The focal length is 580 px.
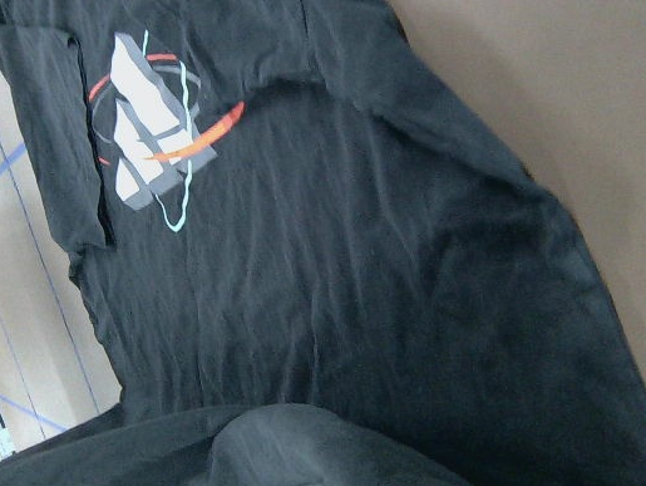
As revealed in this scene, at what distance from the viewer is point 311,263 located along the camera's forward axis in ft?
1.06

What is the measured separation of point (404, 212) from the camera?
0.26 meters

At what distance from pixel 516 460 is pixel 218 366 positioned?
248 mm

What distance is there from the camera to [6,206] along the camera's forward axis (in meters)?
0.76

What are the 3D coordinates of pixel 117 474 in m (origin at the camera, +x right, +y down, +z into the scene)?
(-0.109, 0.123, 0.310)

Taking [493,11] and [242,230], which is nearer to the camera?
[493,11]

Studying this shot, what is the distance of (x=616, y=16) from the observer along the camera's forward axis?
0.18m

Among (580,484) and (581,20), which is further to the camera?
(580,484)

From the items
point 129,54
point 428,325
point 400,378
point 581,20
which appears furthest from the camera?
point 129,54

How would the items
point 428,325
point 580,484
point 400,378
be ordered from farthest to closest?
1. point 400,378
2. point 428,325
3. point 580,484

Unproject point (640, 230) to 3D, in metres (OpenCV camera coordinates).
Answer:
(0.107, -0.004, 0.197)

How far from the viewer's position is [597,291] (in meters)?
0.21

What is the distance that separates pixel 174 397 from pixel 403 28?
16.21 inches

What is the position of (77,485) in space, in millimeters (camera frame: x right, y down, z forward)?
(-132, 130, 311)

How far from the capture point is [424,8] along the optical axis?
22.4 centimetres

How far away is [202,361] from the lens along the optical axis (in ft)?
1.53

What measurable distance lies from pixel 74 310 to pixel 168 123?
1.255 feet

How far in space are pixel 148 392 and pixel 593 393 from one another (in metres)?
0.46

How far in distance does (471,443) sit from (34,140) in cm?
49.3

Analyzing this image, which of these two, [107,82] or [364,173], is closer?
[364,173]

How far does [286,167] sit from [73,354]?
0.56m

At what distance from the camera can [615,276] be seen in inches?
8.17

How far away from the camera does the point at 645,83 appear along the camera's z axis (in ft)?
0.59
